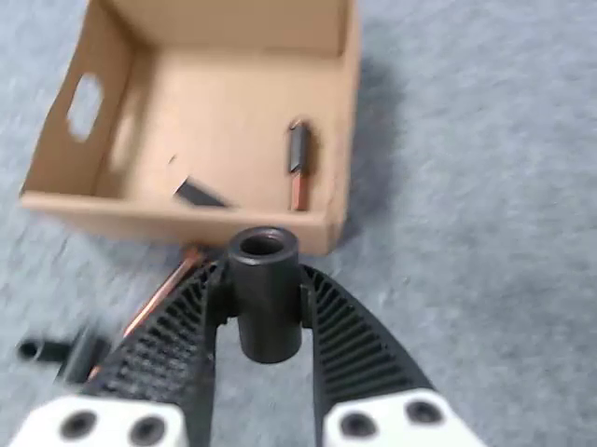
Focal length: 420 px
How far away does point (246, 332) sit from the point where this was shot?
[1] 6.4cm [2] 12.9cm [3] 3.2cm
[2] 12.9cm
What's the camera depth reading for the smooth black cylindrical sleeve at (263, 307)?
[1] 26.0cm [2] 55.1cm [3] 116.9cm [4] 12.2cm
[4] 12.2cm
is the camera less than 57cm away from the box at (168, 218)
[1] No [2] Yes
[2] Yes
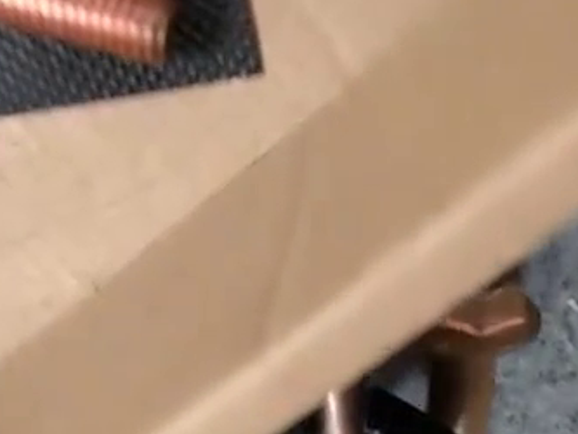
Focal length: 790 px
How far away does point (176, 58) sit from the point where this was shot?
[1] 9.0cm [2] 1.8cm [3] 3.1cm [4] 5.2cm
[1] 9.0cm
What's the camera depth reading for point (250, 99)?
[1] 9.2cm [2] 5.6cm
[1] 9.2cm
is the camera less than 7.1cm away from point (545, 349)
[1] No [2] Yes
[1] No
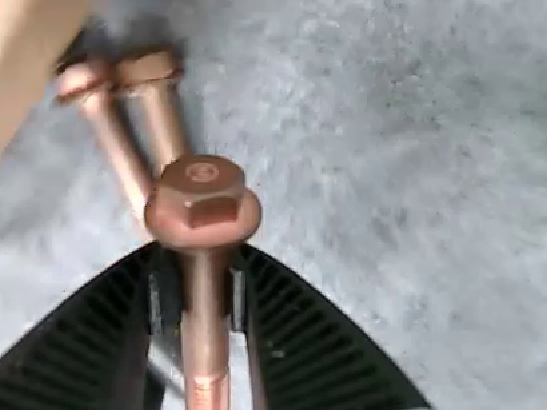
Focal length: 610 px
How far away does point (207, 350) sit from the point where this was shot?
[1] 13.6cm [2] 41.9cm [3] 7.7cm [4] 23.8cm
[1] 13.6cm
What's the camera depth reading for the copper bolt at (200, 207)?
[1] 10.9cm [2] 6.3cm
[1] 10.9cm
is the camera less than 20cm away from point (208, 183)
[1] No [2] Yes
[2] Yes
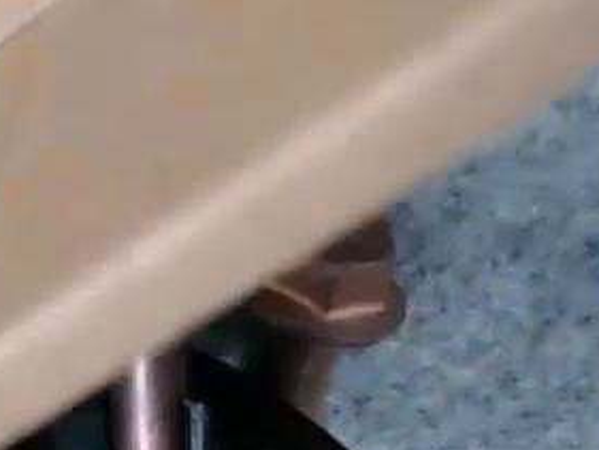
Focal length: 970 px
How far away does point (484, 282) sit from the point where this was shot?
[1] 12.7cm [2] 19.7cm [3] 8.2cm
[1] 12.7cm
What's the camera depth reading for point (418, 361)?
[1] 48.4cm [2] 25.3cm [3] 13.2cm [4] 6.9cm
[3] 13.2cm
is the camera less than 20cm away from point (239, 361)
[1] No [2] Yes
[2] Yes
